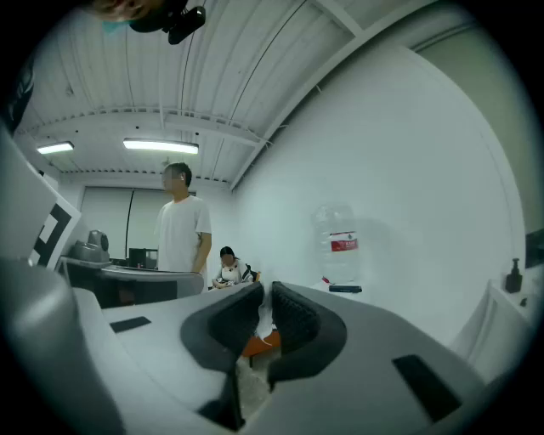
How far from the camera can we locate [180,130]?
1.580m

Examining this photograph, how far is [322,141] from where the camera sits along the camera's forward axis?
3.540ft

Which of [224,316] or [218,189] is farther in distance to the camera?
[218,189]

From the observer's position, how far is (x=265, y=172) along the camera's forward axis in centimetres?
203.8

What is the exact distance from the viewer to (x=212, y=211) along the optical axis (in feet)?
10.143

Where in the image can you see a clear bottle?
[337, 247]

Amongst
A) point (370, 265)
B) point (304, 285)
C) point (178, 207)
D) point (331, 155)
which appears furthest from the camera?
point (304, 285)

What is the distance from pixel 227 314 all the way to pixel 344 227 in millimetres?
732

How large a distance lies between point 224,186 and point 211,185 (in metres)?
0.372

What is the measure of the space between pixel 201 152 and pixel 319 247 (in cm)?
266.3

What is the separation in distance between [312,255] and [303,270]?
21.0 centimetres

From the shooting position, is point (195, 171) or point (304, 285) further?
point (195, 171)

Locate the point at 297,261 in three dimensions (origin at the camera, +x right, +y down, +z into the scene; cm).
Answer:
(27.9, 45.2, 129.8)

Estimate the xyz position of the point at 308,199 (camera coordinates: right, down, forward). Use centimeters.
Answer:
(37.1, -19.1, 123.1)

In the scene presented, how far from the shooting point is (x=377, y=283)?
0.621 meters

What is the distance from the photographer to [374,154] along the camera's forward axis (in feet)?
2.245

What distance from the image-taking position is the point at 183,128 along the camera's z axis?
4.593ft

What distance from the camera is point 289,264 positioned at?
55.11 inches
